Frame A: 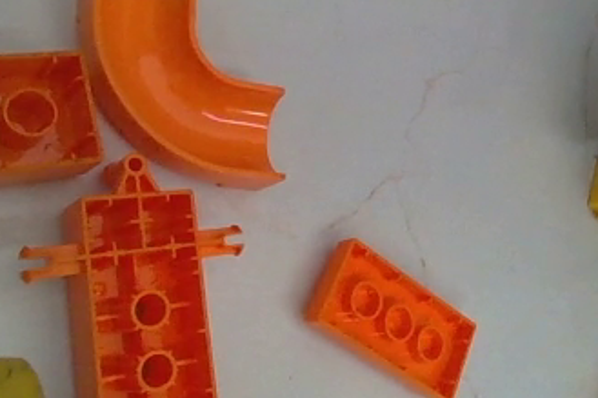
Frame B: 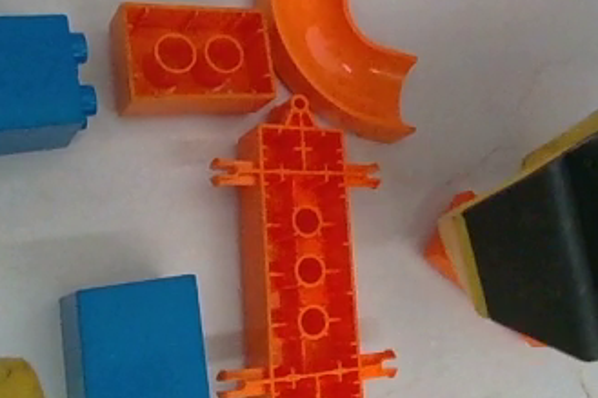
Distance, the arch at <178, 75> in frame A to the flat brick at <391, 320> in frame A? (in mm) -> approx. 113 millimeters
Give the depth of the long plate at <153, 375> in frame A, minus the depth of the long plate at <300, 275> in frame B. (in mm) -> -45 millimeters
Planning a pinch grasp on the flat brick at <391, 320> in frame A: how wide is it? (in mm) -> approx. 33 millimeters
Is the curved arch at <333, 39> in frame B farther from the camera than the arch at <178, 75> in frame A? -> yes
